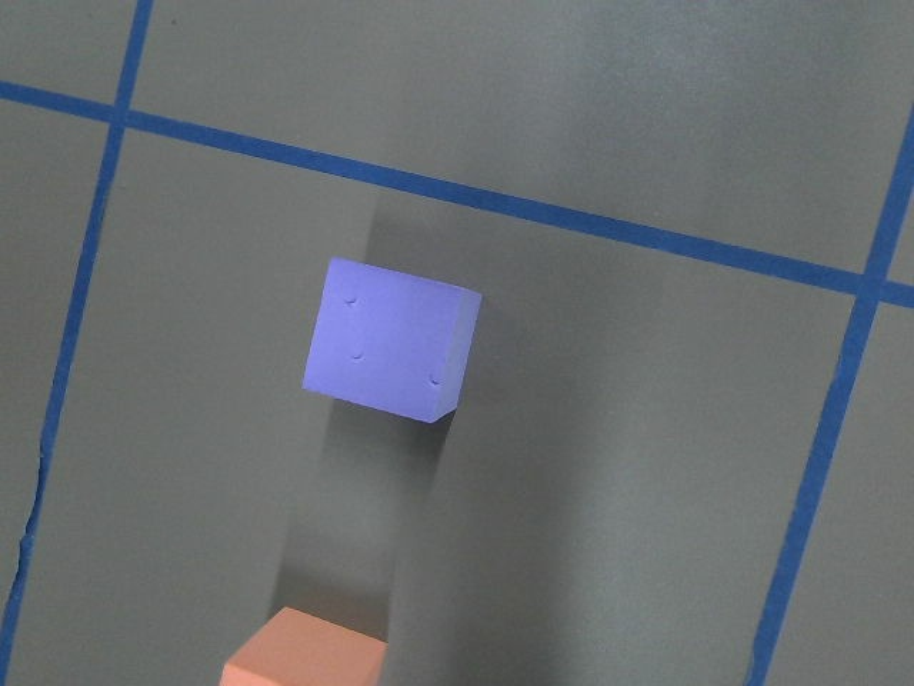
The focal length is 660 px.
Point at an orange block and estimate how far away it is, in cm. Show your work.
Location: (307, 650)
Endpoints: (240, 646), (386, 646)
Apparent size = 386 - 240 = 146 px
Real size ≈ 7.4 cm
Distance from the camera = focal length * real size / apparent size = 660 * 7.4 / 146 = 33.5 cm
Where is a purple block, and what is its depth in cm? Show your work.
Location: (387, 339)
Endpoints: (375, 409), (407, 274)
Apparent size = sqrt((407 - 375)^2 + (409 - 274)^2) = 139 px
Real size ≈ 6.0 cm
Distance from the camera = focal length * real size / apparent size = 660 * 6.0 / 139 = 28.5 cm
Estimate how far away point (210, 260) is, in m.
0.363
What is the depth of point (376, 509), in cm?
34.9
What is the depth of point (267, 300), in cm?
35.7
